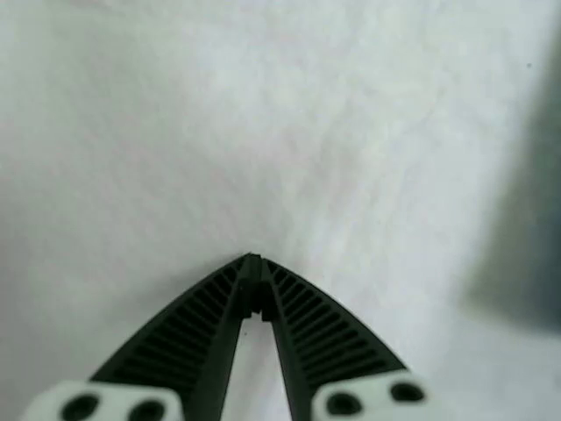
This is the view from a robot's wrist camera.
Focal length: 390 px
> please estimate depth for the white table located at (x=220, y=132)
Approximately 4.8 inches.
> Report the depth value at the spot at pixel (x=523, y=230).
That's 4.6 inches.
> distance camera the spot at pixel (x=191, y=217)
Roughly 4.9 inches from the viewpoint.
> Say the depth of the spot at pixel (x=207, y=138).
It's 4.9 inches away.
> What distance separates the spot at pixel (x=536, y=335) from the camera?
It's 4.7 inches away.
> Using depth, how far is the white table located at (x=220, y=132) from the spot at pixel (x=191, y=217)?
That's roughly 1.1 inches.
> Please report the distance between the lens and the spot at pixel (x=461, y=153).
Roughly 4.6 inches.
